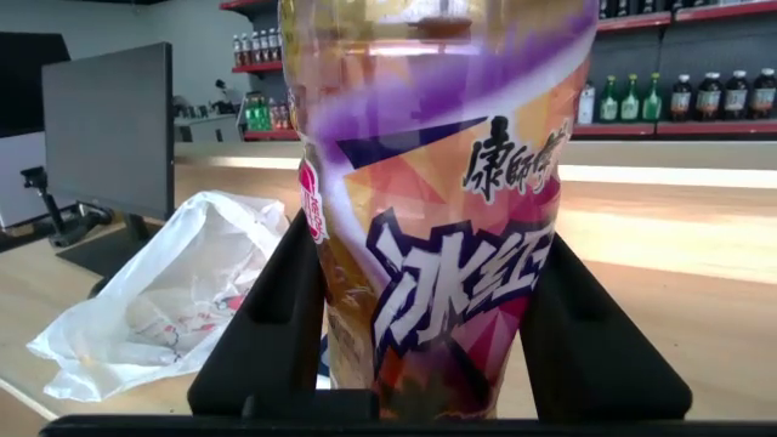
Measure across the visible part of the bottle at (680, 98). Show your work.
Physical size ≈ 18.8 cm
Edges: (679, 122), (683, 75)
Size in the image = √((683 - 679)² + (122 - 75)²) = 47 px
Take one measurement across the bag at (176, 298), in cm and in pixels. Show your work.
Physical size ≈ 34.6 cm
Edges: (68, 397), (282, 203)
Size in the image = √((282 - 68)² + (397 - 203)²) = 289 px
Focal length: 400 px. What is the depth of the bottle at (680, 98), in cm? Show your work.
Distance = focal length · physical size / size in the image = 400 · 18.8 / 47 = 160.0 cm
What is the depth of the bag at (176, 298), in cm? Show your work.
Distance = focal length · physical size / size in the image = 400 · 34.6 / 289 = 47.9 cm
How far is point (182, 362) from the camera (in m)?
0.401
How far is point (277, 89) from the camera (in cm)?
246.3
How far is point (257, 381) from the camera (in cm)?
6.7
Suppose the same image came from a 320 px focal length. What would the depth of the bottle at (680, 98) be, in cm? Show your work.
Distance = focal length · physical size / size in the image = 320 · 18.8 / 47 = 128.0 cm
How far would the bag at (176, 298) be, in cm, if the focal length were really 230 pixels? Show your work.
Distance = focal length · physical size / size in the image = 230 · 34.6 / 289 = 27.5 cm
